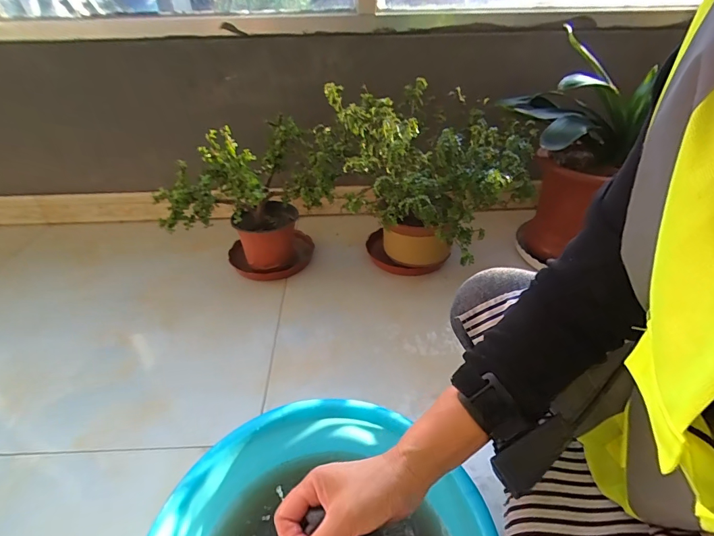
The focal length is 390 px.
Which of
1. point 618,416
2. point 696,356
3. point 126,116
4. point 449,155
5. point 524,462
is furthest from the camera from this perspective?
point 126,116

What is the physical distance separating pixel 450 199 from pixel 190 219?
61.2 cm

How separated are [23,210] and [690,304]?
5.377 ft

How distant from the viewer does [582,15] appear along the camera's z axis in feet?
3.426

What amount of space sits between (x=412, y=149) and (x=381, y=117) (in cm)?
10.9

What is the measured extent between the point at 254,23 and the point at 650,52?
1.100 meters

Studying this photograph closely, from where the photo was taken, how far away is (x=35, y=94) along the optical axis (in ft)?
3.529

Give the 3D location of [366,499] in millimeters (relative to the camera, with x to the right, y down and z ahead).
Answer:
(7, 174, 291)

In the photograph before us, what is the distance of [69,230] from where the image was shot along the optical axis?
4.209ft

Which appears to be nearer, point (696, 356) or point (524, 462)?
point (696, 356)

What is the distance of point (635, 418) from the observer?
0.329 meters

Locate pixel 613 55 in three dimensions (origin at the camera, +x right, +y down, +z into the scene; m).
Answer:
(0.718, -0.595, 1.086)

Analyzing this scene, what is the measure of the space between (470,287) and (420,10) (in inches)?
38.05

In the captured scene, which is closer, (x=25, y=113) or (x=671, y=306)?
(x=671, y=306)

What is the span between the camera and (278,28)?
100.4cm

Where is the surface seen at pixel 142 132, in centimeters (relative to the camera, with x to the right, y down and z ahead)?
(-64.8, -40.9, 117.1)

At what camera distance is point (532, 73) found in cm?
103.1

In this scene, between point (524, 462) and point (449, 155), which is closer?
point (524, 462)

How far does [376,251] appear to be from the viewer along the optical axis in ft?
3.432

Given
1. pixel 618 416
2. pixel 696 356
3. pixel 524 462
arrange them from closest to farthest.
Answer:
pixel 696 356
pixel 524 462
pixel 618 416

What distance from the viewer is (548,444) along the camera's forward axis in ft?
1.015

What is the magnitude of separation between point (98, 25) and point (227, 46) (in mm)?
358

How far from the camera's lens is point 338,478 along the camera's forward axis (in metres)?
0.312
